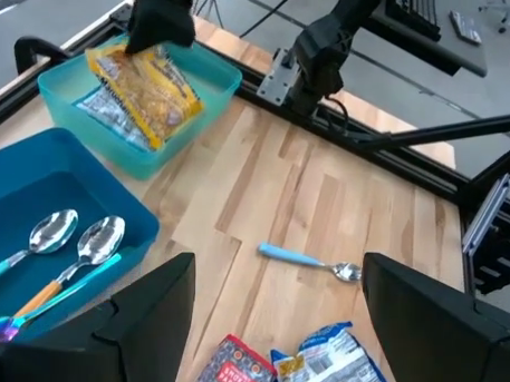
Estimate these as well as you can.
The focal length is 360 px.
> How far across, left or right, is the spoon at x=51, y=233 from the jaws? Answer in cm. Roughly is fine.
23 left
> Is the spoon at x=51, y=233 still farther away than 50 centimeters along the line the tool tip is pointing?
no
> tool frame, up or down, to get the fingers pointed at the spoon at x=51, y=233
down
